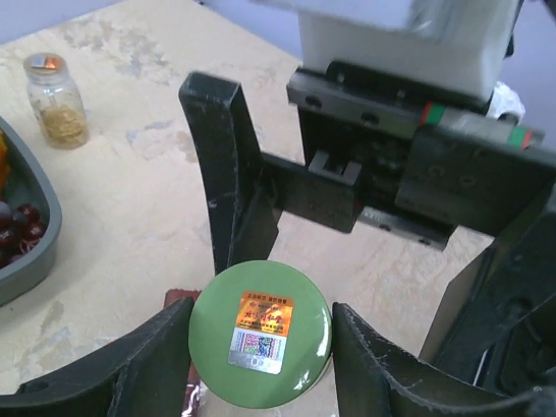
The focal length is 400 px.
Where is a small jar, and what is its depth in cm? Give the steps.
Position in the image: (52, 91)
Opposite edges: (33, 108), (78, 93)
Size in pixels = sqrt((78 - 33)^2 + (108 - 93)^2) = 47 px
True size ≈ 4.9 cm
Depth = focal length * true size / size in pixels = 400 * 4.9 / 47 = 41.7 cm
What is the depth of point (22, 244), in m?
0.352
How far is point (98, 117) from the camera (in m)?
0.503
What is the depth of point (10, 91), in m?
0.498
